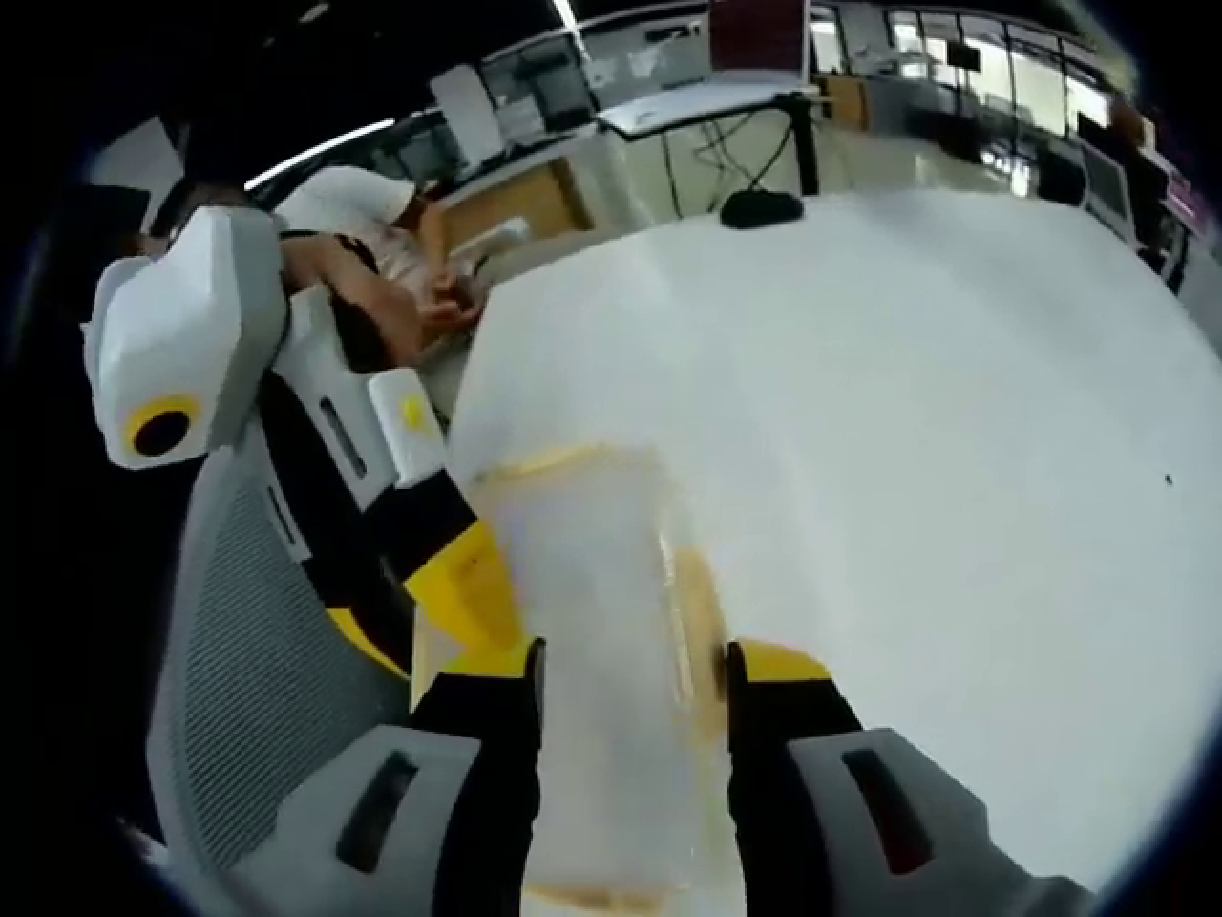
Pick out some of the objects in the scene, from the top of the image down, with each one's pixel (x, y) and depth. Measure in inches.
1. white desk: [573, 144], 50.0 in
2. black computer mouse: [745, 209], 14.7 in
3. clear plastic bag: [634, 768], 5.8 in

